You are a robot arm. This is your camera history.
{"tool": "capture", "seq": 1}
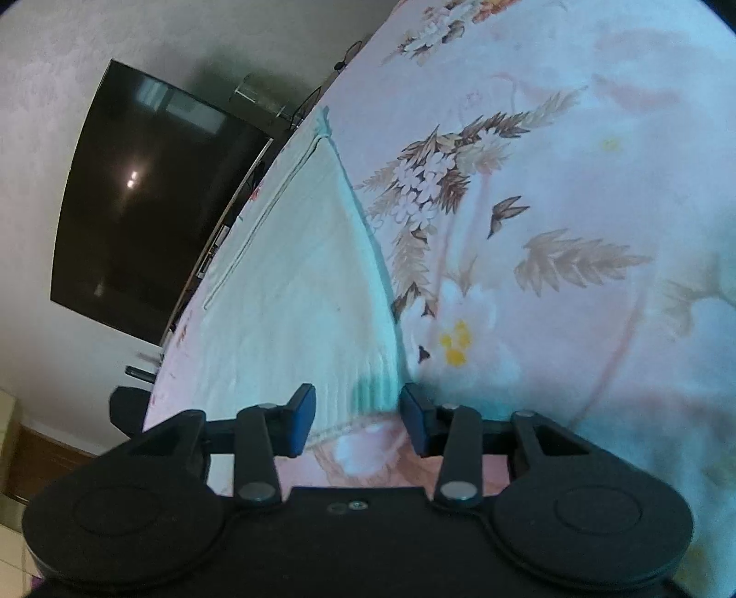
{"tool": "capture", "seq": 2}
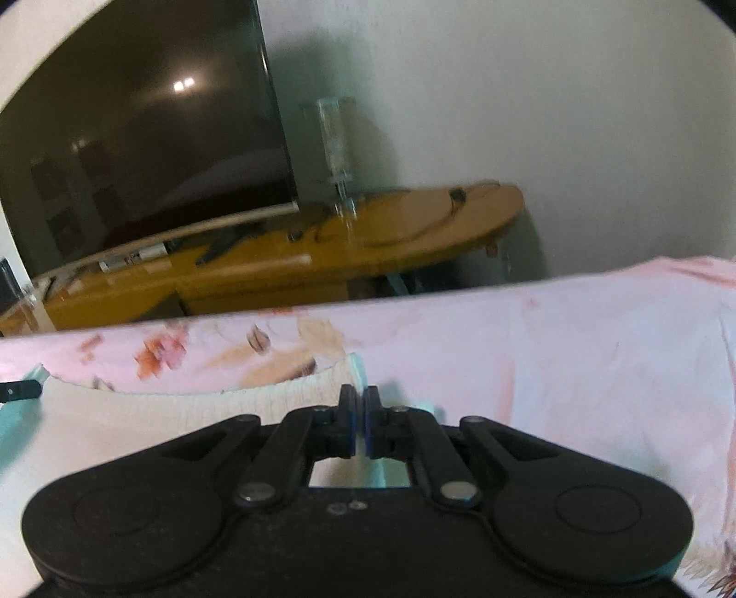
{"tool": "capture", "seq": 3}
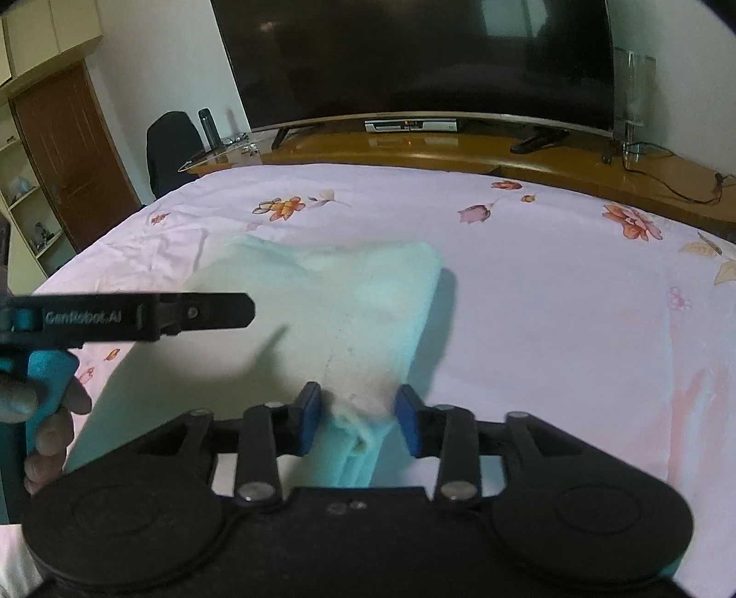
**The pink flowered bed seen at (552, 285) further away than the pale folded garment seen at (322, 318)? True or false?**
true

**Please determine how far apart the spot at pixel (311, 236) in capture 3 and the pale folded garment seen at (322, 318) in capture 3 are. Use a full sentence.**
The pale folded garment seen at (322, 318) in capture 3 lies at a distance from the spot at pixel (311, 236) in capture 3 of about 16.7 centimetres.

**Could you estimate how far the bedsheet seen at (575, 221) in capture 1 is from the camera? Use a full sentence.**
In camera coordinates, the bedsheet seen at (575, 221) in capture 1 has a depth of 11.1 centimetres.

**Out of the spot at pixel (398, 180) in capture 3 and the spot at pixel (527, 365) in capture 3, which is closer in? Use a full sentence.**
Out of the spot at pixel (398, 180) in capture 3 and the spot at pixel (527, 365) in capture 3, closest to the camera is the spot at pixel (527, 365) in capture 3.

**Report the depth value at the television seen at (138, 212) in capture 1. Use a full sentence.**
The distance from the camera to the television seen at (138, 212) in capture 1 is 108.0 centimetres.

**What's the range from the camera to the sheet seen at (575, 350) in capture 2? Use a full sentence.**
The z-distance from the camera to the sheet seen at (575, 350) in capture 2 is 19.3 centimetres.

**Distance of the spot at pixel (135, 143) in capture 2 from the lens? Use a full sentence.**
The scene depth at the spot at pixel (135, 143) in capture 2 is 61.3 centimetres.

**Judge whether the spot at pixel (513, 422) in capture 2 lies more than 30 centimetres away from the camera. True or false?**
false

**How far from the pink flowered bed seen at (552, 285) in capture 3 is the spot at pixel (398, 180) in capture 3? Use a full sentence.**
As the crow flies, the spot at pixel (398, 180) in capture 3 to the pink flowered bed seen at (552, 285) in capture 3 is 24.8 centimetres.

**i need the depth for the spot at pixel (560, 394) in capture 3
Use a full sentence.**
Seen from the camera, the spot at pixel (560, 394) in capture 3 lies at a depth of 15.9 centimetres.

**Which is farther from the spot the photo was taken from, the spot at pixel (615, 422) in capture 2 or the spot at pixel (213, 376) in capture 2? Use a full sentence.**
Of the spot at pixel (615, 422) in capture 2 and the spot at pixel (213, 376) in capture 2, the camera is farther from the spot at pixel (213, 376) in capture 2.

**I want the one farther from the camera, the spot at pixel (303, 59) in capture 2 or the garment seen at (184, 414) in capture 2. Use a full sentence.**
Out of the spot at pixel (303, 59) in capture 2 and the garment seen at (184, 414) in capture 2, the one further from the camera is the spot at pixel (303, 59) in capture 2.

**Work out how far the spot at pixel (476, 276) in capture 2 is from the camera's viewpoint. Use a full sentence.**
The z-distance from the camera to the spot at pixel (476, 276) in capture 2 is 84.6 centimetres.

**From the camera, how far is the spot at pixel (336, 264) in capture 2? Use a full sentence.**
In camera coordinates, the spot at pixel (336, 264) in capture 2 has a depth of 55.5 centimetres.

